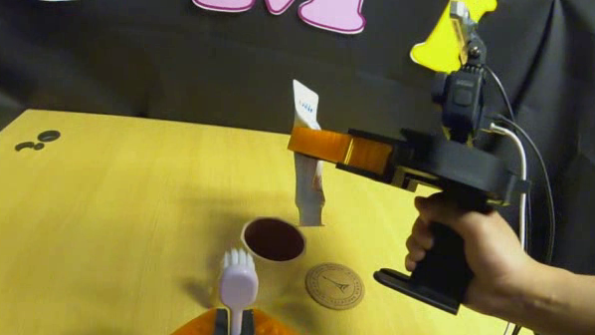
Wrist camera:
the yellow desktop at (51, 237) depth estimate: 12.9in
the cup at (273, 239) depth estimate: 14.5in
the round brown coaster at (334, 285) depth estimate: 16.4in
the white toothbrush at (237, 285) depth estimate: 4.9in
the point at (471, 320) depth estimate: 16.2in
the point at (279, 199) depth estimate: 22.0in
